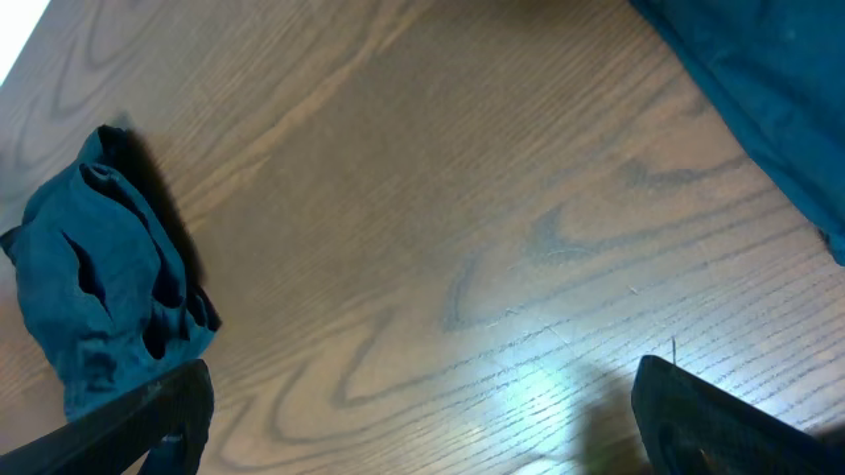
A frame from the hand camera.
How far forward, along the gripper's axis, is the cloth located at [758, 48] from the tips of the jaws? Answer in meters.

0.194 meters.

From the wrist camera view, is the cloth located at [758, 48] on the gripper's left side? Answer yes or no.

No

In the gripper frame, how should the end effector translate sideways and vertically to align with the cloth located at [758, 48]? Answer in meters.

0.193 meters right / 0.068 meters up.

